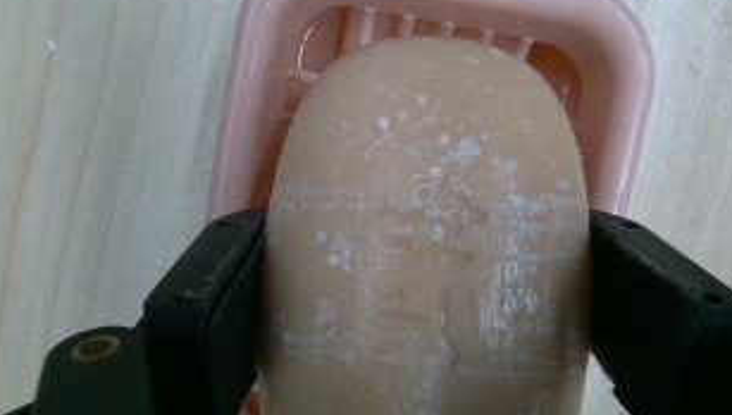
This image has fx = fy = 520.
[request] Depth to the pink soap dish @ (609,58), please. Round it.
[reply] 0.10 m
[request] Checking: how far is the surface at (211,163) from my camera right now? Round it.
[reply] 0.14 m
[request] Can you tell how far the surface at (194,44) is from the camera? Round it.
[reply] 0.13 m
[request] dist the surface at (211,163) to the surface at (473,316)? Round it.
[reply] 0.09 m
